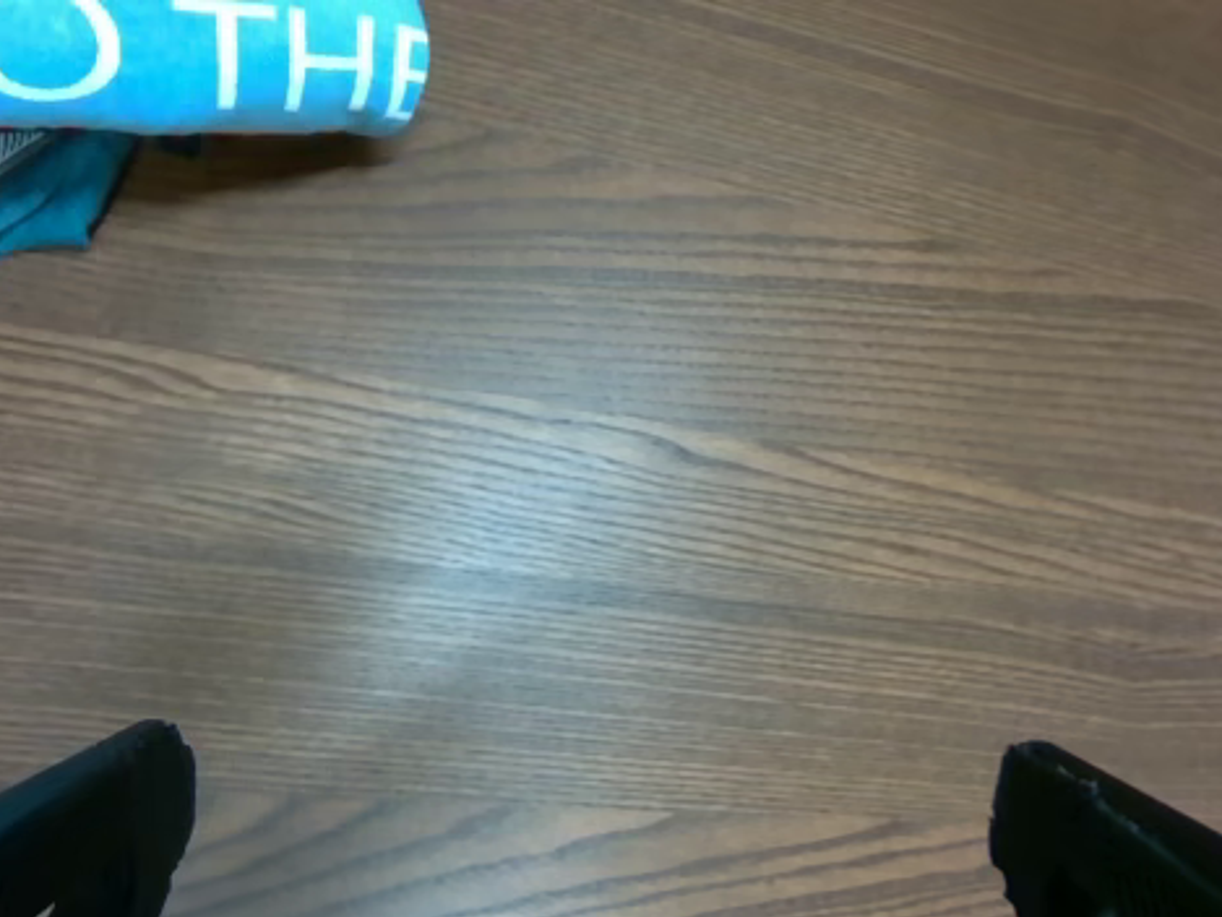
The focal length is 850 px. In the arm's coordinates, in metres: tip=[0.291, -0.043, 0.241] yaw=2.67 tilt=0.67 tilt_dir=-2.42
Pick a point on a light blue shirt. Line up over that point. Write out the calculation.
Light blue shirt: pixel (147, 66)
Going straight down, the gripper lands at: (415, 654)
Offset right in the picture ≈ -0.094 m
Offset up in the picture ≈ 0.177 m
Picture right, in the arm's axes = (cos(yaw), sin(yaw)) = (cos(2.67), sin(2.67)) = (-0.891, 0.454)
Picture up, in the arm's axes = (-sin(yaw), cos(yaw)) = (-0.454, -0.891)
Move = offset right * picture right + offset up * picture up = -0.094 * (-0.891, 0.454) + 0.177 * (-0.454, -0.891) = (0.003, -0.200) m
Target = tip + move = (0.291, -0.043) + (0.003, -0.200) = (0.294, -0.243) m
Distance to move = sqrt(0.003^2 + (-0.200)^2) = 0.200 m
Lined up before moving (within 0.02 m)? 0.200 >= 0.02, so no
